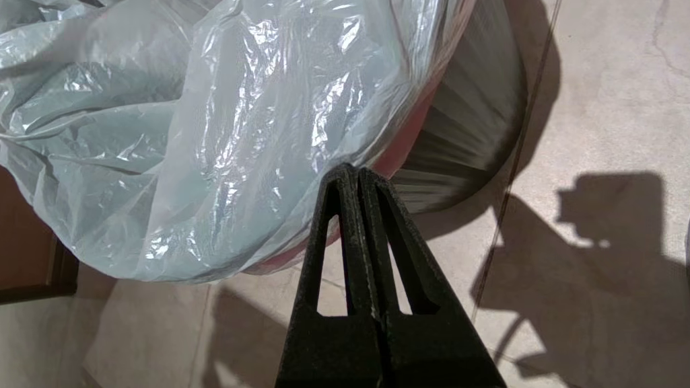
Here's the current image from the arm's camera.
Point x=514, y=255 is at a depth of thirty-five centimetres.
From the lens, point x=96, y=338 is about sixty-five centimetres away.
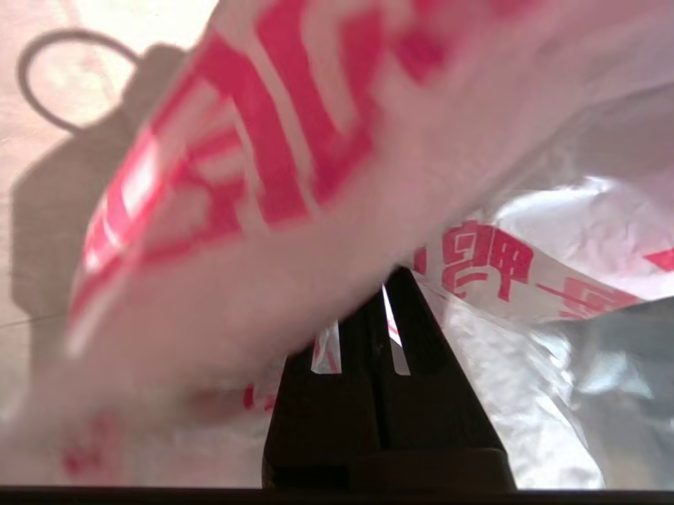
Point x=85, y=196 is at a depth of thirty-five centimetres.
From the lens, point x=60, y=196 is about thirty-five centimetres away.
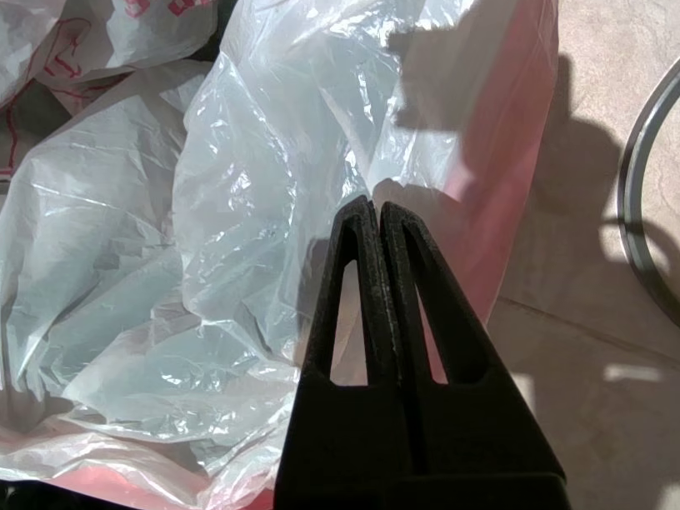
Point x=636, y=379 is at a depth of forty centimetres.
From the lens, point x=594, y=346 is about forty-one centimetres away.
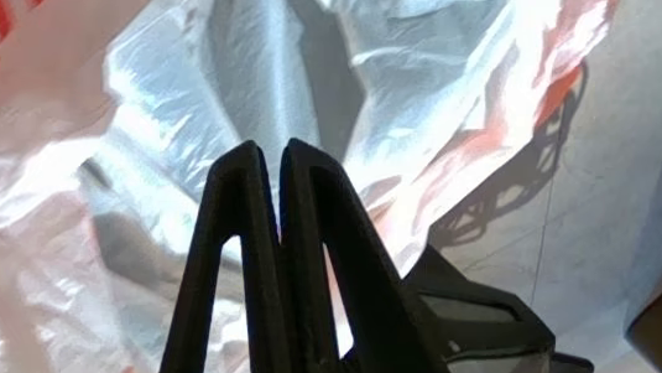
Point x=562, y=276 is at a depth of one hundred eight centimetres.
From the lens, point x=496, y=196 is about eighty-nine centimetres away.
